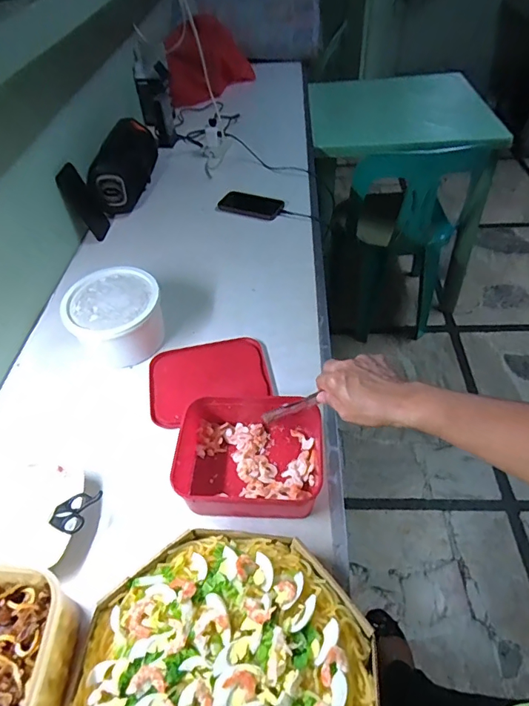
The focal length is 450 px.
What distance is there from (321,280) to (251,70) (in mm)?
1306

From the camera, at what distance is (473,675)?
102.0cm

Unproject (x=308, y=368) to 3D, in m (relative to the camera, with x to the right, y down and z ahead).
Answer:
(0.075, 0.027, 0.762)

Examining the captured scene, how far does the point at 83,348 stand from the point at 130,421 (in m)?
0.199

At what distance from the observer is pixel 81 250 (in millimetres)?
1050

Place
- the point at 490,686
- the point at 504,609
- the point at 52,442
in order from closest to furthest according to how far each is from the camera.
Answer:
the point at 52,442 → the point at 490,686 → the point at 504,609

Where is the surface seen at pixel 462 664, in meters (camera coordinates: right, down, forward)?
(0.457, 0.719, 1.041)

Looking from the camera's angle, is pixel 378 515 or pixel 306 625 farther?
pixel 378 515

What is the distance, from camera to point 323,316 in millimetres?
849

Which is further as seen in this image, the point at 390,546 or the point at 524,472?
the point at 390,546

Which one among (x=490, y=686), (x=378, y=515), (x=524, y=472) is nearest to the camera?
(x=524, y=472)

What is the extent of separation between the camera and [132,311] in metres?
0.756

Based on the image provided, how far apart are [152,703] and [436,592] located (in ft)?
3.136

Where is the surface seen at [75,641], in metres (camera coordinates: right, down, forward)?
(-0.208, 0.319, 0.498)

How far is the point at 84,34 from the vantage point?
1093mm

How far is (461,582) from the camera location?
1.185 meters

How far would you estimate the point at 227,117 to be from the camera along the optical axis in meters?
1.544

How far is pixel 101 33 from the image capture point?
1.199m

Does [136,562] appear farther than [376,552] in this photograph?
No

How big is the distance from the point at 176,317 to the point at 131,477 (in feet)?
1.038

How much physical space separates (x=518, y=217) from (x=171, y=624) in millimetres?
2332

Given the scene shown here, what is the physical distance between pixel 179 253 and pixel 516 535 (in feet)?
3.842

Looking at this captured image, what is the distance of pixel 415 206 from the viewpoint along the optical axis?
53.67 inches
